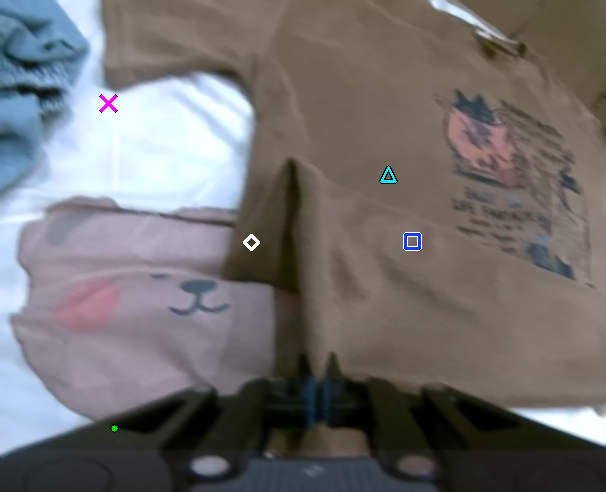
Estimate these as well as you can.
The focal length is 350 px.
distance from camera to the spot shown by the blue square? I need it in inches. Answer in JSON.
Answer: {"result_in": 8}
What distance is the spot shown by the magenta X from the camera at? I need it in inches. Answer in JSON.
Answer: {"result_in": 8}
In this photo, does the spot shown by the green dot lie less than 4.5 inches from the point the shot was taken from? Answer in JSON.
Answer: {"result": true}
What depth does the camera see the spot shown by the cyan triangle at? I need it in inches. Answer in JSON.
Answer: {"result_in": 9}
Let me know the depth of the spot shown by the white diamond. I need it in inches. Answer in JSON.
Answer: {"result_in": 7}
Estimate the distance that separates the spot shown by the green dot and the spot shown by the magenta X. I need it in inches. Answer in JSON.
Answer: {"result_in": 9}
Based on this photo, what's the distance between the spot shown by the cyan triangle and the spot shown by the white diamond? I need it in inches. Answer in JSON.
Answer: {"result_in": 4}
